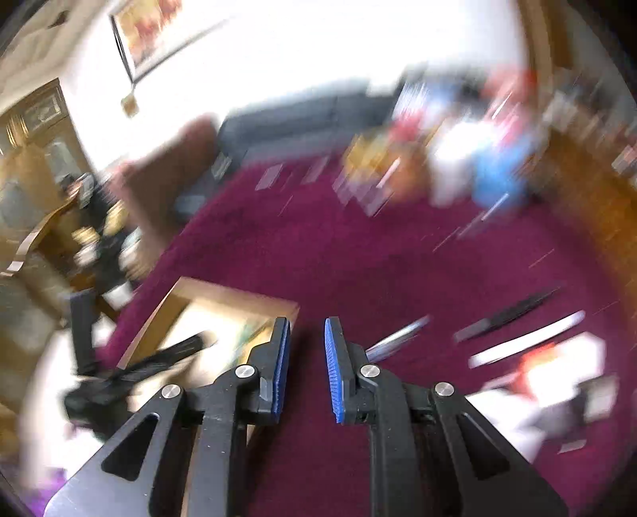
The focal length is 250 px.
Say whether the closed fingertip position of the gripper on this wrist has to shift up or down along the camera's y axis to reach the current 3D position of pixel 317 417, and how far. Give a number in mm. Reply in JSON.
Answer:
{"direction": "down", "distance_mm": 110}

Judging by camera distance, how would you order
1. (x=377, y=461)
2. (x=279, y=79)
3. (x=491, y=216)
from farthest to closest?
(x=279, y=79) → (x=491, y=216) → (x=377, y=461)

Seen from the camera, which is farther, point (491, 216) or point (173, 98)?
point (173, 98)

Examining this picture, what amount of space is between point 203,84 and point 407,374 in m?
2.002

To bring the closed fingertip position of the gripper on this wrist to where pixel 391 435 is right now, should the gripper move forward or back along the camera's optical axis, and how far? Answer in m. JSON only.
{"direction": "back", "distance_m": 0.080}

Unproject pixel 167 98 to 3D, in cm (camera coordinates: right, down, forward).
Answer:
(-113.2, -132.7, 144.1)

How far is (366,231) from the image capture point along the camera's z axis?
1.180 feet

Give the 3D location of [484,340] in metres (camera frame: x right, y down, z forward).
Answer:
(0.188, 0.084, 0.198)

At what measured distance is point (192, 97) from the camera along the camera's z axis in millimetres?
1424

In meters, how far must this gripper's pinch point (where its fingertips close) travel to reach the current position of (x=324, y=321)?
0.149

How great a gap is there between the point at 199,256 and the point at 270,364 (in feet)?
1.251

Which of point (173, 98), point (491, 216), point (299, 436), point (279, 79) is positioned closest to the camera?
point (299, 436)

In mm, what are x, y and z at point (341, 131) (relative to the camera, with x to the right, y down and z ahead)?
(196, -714, 1214)

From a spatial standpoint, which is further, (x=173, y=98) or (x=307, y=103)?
(x=173, y=98)

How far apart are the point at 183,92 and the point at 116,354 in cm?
194.3

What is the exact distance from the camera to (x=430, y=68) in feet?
3.210

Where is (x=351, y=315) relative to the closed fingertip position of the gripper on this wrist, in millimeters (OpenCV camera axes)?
(50, 25, 139)

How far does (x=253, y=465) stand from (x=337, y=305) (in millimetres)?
202

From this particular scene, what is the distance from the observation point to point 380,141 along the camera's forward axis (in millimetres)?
497

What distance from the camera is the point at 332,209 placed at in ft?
1.380

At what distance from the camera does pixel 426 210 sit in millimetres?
358

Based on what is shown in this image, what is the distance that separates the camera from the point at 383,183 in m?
0.440

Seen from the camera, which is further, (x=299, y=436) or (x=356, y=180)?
(x=356, y=180)

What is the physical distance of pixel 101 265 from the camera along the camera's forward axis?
1242 mm

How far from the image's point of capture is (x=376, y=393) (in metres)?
0.067

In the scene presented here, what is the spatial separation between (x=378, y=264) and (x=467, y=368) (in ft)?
0.567

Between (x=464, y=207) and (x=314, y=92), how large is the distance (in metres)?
1.263
